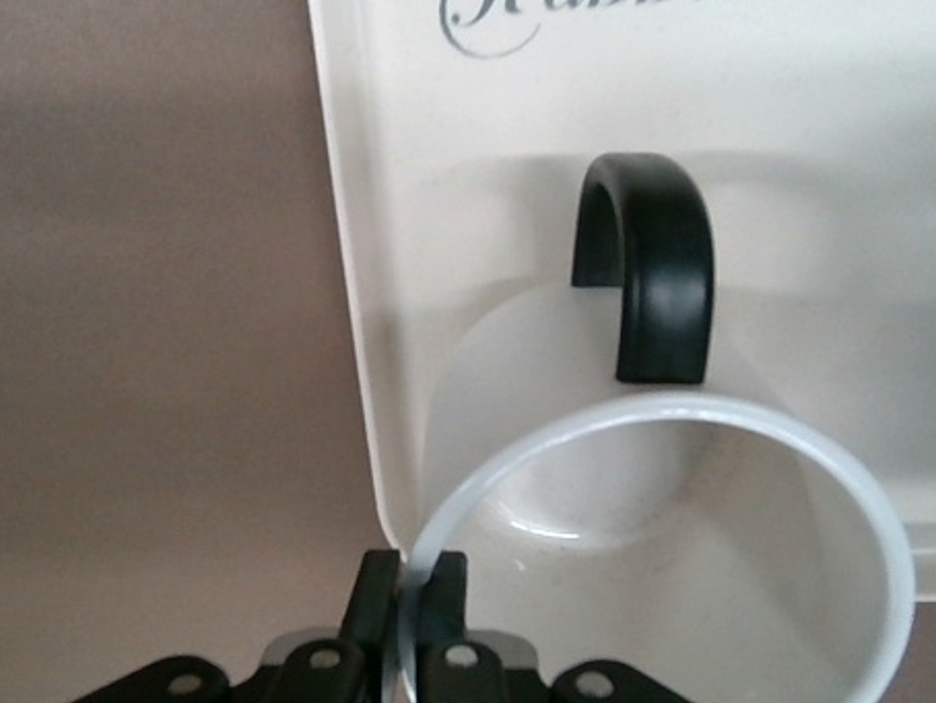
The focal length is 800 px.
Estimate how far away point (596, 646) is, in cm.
19.6
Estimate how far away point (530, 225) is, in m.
0.212
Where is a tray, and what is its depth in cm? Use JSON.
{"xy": [852, 17], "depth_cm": 18.7}
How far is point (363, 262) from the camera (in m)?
0.214
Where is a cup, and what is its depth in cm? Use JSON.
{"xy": [673, 530], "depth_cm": 21.3}
